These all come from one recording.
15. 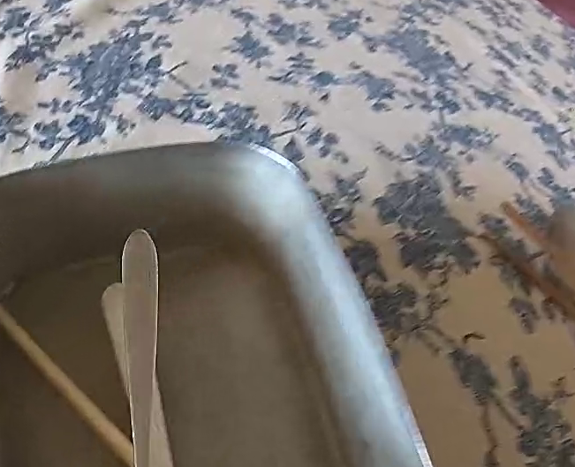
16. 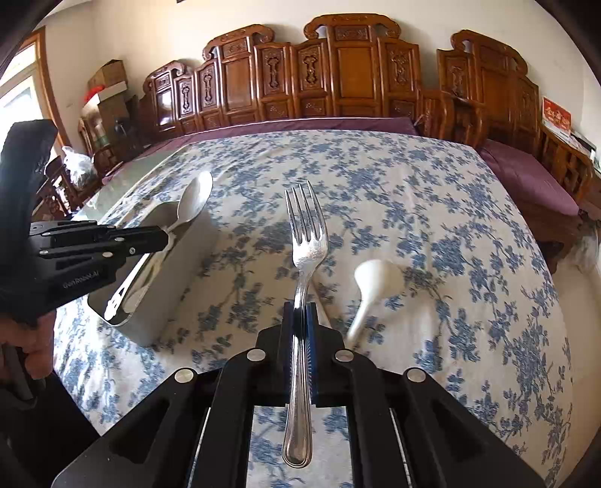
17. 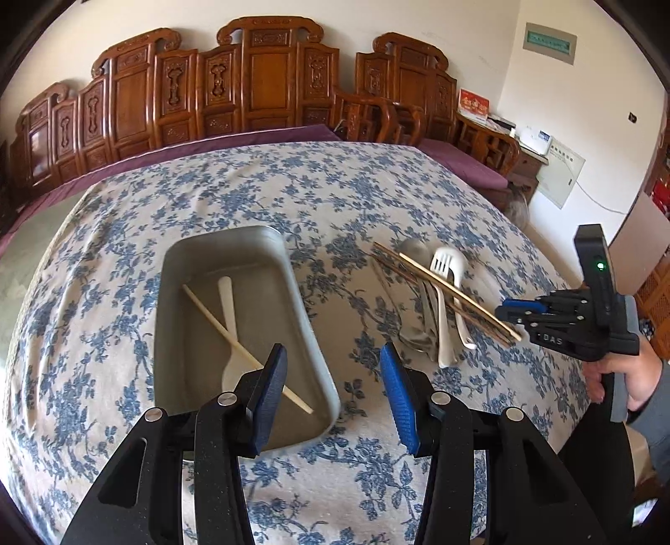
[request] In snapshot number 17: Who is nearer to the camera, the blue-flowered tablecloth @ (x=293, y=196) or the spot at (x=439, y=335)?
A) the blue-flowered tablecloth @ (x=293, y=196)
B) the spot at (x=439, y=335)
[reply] B) the spot at (x=439, y=335)
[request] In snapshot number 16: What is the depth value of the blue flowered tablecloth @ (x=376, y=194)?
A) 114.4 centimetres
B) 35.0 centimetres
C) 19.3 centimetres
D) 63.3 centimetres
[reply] B) 35.0 centimetres
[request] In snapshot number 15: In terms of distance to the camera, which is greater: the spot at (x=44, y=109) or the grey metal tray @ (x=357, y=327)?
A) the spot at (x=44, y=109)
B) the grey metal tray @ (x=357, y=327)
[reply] A) the spot at (x=44, y=109)
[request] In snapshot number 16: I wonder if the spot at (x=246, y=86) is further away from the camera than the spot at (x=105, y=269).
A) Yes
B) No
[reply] A) Yes
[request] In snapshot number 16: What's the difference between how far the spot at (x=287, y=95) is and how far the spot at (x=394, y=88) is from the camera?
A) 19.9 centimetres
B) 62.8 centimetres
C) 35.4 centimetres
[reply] A) 19.9 centimetres
